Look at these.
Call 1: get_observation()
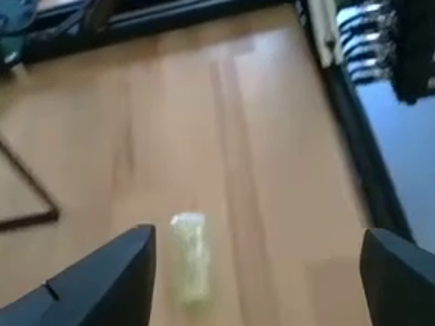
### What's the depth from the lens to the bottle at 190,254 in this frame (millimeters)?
362 millimeters

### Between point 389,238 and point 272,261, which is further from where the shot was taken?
point 272,261

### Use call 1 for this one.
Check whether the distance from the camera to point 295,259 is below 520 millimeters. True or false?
true

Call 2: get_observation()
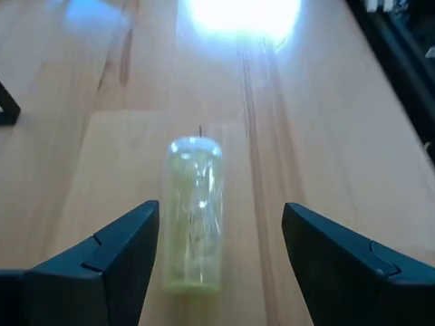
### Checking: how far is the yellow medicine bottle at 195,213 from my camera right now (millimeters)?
133 millimeters

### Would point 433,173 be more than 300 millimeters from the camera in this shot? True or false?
false

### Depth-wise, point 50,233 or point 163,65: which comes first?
point 50,233

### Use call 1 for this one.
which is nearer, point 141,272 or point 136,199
point 141,272

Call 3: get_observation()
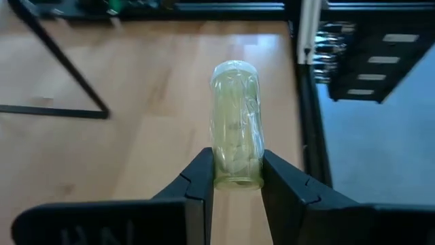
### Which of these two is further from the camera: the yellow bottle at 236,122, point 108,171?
point 108,171

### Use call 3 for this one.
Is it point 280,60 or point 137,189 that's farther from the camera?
point 280,60

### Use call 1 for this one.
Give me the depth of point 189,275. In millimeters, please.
353 millimeters

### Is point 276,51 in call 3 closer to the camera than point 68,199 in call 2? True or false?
false

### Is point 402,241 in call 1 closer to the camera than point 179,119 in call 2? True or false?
true

